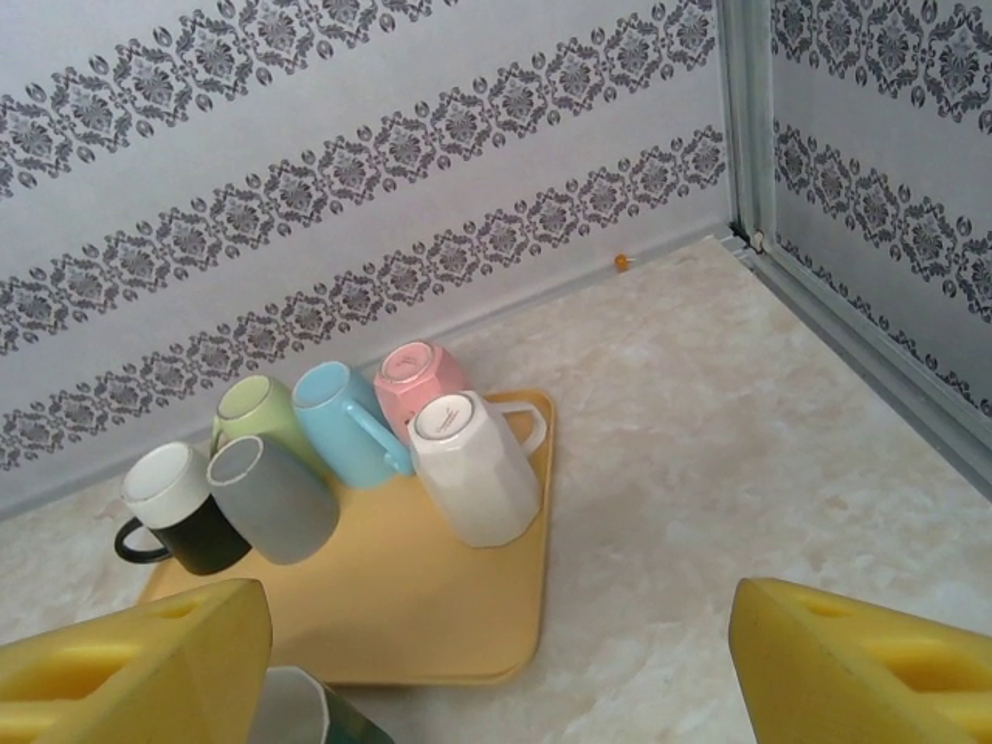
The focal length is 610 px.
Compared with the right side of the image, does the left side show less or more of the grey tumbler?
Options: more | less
more
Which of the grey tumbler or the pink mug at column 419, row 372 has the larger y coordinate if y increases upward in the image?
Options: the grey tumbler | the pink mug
the pink mug
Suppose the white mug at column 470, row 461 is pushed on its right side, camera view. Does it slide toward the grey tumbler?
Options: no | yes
yes
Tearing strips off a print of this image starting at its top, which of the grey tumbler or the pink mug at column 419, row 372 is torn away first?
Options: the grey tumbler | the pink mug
the pink mug
